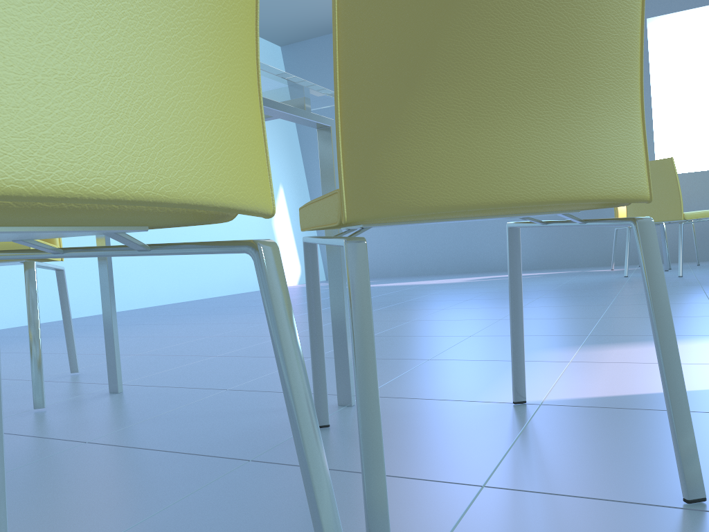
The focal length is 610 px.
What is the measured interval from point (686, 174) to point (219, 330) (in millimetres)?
4054

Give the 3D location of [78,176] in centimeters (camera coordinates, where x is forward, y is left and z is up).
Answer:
(29, 13, 4)

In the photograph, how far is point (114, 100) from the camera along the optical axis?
310mm

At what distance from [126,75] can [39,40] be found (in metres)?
0.05

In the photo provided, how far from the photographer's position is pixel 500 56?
65cm

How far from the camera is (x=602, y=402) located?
42.7 inches

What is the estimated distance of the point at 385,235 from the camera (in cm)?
609

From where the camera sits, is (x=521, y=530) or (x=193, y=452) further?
(x=193, y=452)

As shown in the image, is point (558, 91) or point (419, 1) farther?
point (558, 91)

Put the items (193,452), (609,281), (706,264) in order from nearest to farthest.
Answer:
(193,452) → (609,281) → (706,264)

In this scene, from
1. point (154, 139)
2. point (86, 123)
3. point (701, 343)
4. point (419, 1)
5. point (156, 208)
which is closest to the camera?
point (86, 123)

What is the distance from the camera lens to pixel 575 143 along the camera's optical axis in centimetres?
67

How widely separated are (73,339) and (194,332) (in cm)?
87

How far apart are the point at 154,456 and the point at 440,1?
2.55 ft

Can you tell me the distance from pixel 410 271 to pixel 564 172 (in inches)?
210

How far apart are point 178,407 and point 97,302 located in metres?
3.04

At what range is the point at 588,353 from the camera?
153 cm

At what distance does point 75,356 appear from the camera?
1.77 meters

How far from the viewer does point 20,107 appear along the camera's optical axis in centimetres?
27

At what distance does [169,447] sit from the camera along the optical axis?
1011mm

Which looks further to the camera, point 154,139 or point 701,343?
point 701,343

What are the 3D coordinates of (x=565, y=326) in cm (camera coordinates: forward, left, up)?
(200, -69, -20)

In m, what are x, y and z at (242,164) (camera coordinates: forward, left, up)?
(0.41, 0.07, 0.07)
